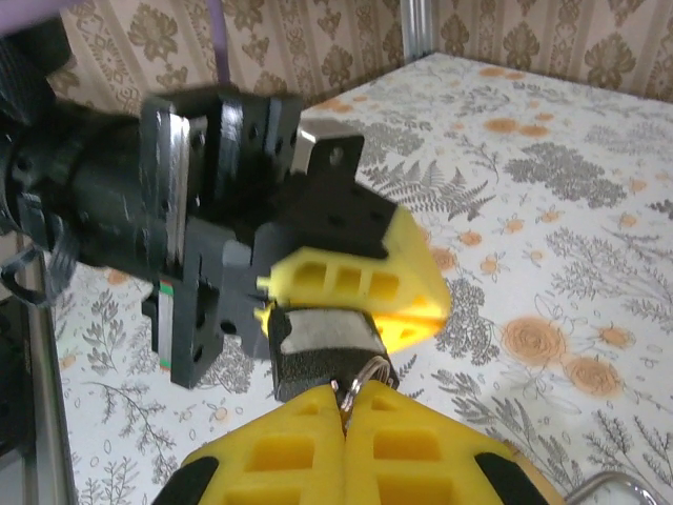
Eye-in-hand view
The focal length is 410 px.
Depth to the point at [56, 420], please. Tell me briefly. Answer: It's about 31.4 centimeters away.
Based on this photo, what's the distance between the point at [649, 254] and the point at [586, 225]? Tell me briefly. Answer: They're about 5.3 centimeters apart.
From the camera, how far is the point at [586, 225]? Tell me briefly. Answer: 36.6 centimeters.
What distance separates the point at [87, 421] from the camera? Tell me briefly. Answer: Looks like 30.7 centimeters.
